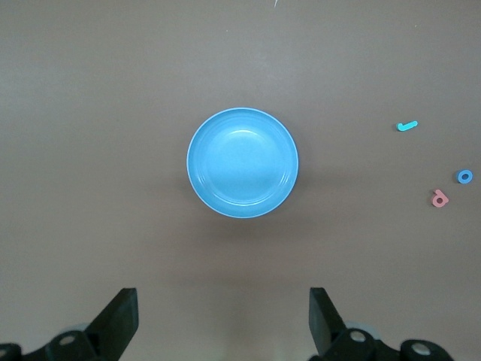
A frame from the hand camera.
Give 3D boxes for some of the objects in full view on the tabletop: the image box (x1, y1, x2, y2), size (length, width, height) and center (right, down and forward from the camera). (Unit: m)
blue plate: [187, 108, 298, 218]; [0.193, 0.192, 0.018]; [0.003, -0.029, 0.531] m

